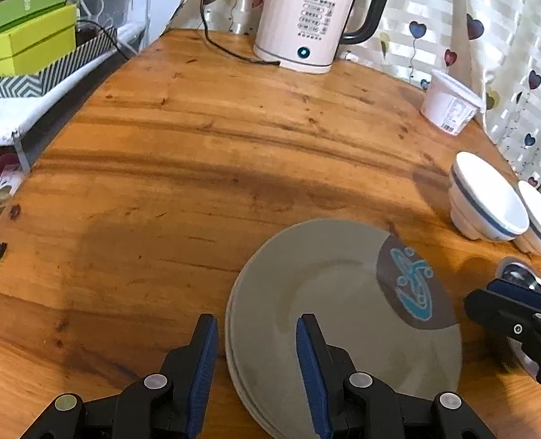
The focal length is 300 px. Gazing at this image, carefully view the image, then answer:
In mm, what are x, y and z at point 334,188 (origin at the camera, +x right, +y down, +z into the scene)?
(59, -29, 275)

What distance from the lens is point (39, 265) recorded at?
0.16m

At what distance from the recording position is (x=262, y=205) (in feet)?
0.79

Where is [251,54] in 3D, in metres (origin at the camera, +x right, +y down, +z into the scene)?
(-0.030, -0.291, 0.477)

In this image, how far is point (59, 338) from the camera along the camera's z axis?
0.450 feet

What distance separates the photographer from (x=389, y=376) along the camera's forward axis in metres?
0.15

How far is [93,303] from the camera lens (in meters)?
0.16

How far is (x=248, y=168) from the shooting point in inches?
10.46

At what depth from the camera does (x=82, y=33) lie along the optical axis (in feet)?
1.21

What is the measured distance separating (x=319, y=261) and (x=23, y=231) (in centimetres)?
21.7

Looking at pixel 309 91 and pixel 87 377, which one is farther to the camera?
pixel 309 91

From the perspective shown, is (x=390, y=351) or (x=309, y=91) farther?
(x=309, y=91)

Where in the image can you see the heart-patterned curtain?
[527,15]

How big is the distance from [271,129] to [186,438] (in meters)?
0.30

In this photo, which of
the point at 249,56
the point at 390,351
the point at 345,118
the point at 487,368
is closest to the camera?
the point at 390,351

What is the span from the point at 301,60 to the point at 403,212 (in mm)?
315

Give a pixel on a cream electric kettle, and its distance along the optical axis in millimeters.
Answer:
[313, 27], 406 millimeters

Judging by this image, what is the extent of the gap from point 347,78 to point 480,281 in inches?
16.18

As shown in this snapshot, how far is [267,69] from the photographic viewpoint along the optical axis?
1.430ft
